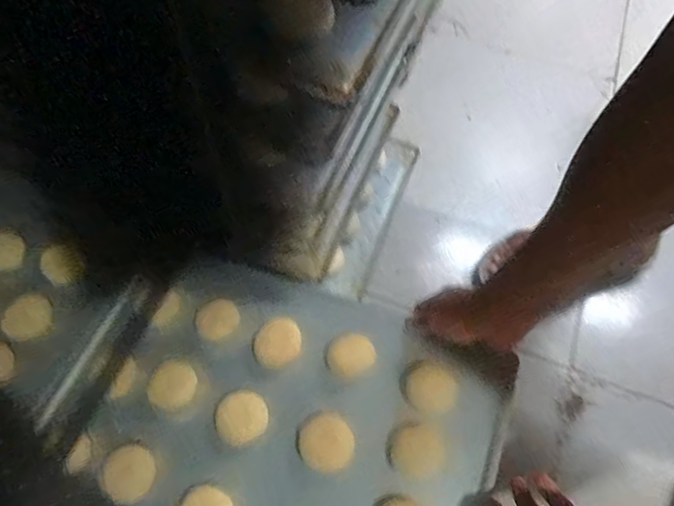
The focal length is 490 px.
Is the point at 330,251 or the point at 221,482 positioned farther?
the point at 330,251

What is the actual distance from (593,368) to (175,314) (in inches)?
32.52

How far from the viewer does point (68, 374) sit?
53.2cm

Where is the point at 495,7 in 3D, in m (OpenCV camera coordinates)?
(0.370, -0.573, 1.155)

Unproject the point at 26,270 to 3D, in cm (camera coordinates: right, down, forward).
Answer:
(-37.6, 2.1, 59.8)

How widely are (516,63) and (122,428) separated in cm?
94.9

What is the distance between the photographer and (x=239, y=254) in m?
0.59

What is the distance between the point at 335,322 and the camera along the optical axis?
1.917ft

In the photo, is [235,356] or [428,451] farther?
[235,356]

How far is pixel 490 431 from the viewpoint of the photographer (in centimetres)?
48.3

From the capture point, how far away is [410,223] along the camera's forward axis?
0.77m

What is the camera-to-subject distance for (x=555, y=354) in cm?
66.7

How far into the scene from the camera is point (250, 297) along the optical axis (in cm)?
57.5

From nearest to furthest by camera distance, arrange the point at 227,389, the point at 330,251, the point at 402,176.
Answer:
the point at 227,389 < the point at 330,251 < the point at 402,176

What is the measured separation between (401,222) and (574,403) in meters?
0.34

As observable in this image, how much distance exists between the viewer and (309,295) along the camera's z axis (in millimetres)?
596

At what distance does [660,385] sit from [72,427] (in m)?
0.98

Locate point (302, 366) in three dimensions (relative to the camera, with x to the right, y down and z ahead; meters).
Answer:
(-0.038, 0.125, 0.544)

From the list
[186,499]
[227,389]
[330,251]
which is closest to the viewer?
[186,499]

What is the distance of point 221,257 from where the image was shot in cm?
58.3

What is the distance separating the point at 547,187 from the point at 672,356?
434mm

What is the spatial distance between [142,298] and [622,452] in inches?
24.37
